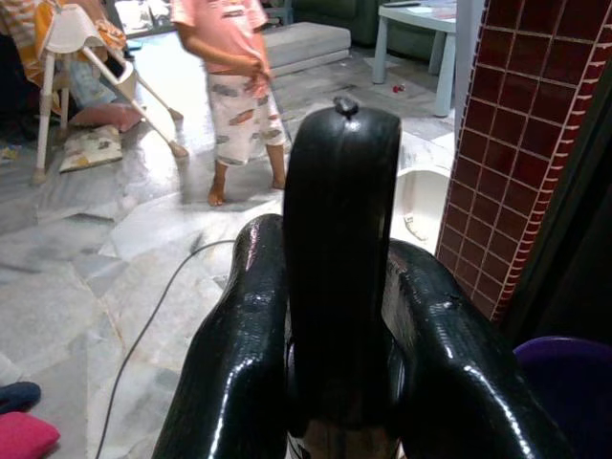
Pick the nearer of the spot at x=20, y=354 and the spot at x=538, y=31.
[1] the spot at x=20, y=354 [2] the spot at x=538, y=31
2
How far back from the lens is the spot at x=207, y=283?
[1] 31.6 inches [2] 45.3 inches
2
Is the distance from the camera to the spot at x=526, y=255 smaller than the distance from the camera to the spot at x=131, y=296?
[1] Yes [2] No
1
Out of the spot at x=11, y=330 and the spot at x=564, y=160, which is closer in?
[1] the spot at x=564, y=160 [2] the spot at x=11, y=330
1
